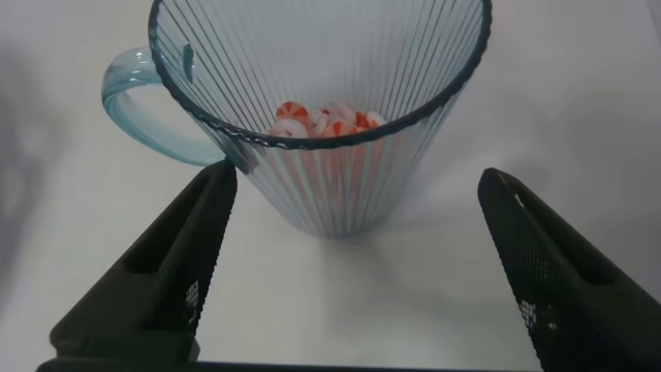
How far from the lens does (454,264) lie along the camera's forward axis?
0.540ft

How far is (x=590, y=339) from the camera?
7.0 centimetres

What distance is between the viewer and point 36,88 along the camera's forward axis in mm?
217

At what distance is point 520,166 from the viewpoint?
183 millimetres

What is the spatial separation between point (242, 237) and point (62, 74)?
0.565ft

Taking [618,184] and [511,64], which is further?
[511,64]

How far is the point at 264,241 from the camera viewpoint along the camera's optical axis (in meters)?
0.173

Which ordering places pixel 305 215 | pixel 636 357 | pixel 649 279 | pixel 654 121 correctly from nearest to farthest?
1. pixel 636 357
2. pixel 305 215
3. pixel 649 279
4. pixel 654 121

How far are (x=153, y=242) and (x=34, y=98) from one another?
20.8 centimetres

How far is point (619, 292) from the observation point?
7.4cm

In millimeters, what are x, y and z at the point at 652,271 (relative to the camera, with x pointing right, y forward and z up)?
(156, 160, -39)

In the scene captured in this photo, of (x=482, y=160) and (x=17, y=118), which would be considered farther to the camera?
(x=17, y=118)

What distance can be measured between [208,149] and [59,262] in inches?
3.78

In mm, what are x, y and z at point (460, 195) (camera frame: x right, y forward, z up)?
(70, 178, -3)

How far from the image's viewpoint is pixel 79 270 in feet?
0.562

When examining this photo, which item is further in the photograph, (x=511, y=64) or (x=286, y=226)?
(x=511, y=64)

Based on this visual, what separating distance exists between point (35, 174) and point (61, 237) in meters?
0.046

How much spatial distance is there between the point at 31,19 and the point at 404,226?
0.983 ft

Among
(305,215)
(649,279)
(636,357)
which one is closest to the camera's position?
(636,357)

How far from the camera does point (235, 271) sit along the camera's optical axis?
0.551 feet

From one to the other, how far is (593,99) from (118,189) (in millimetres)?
281

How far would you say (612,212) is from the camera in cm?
17.1

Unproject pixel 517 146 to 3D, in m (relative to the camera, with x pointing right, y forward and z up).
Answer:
(0.107, 0.187, 0.024)
